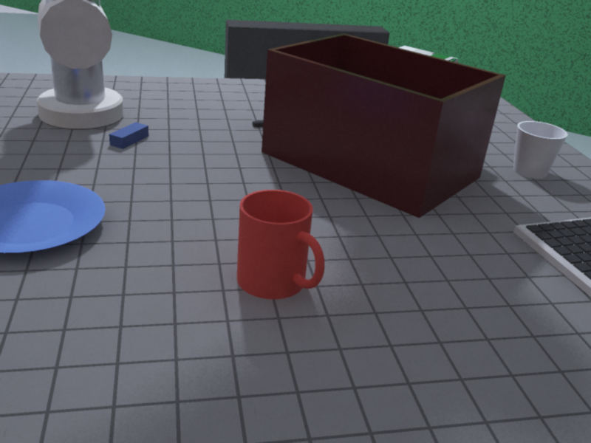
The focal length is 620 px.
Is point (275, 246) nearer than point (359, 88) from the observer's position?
Yes

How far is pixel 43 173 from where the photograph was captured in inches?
35.35

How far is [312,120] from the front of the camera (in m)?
0.94

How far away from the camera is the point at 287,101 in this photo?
95.4cm

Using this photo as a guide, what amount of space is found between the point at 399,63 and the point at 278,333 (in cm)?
57.8

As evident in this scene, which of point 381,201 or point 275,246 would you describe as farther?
point 381,201

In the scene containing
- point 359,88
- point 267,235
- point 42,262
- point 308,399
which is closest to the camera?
point 308,399

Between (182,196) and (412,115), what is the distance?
33.5 cm

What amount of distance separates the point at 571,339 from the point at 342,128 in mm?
423

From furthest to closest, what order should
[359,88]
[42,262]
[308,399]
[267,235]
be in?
[359,88] → [42,262] → [267,235] → [308,399]

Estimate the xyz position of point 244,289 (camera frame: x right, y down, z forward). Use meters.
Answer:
(-0.056, 0.075, 0.686)

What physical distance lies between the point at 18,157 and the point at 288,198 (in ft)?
1.57

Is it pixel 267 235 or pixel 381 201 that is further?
pixel 381 201

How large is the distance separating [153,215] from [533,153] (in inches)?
23.97

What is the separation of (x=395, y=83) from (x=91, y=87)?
0.51 m

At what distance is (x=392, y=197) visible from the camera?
88.8 cm

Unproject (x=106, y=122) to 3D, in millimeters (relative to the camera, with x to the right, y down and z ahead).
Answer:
(-324, -170, 1063)

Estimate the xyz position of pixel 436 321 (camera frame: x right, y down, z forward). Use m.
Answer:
(0.152, 0.108, 0.668)

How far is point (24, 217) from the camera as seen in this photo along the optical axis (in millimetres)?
778

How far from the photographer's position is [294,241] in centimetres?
64.9

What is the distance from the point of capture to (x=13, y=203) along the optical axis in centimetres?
80.4

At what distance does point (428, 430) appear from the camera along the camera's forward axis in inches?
21.04

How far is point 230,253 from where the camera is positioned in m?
0.75
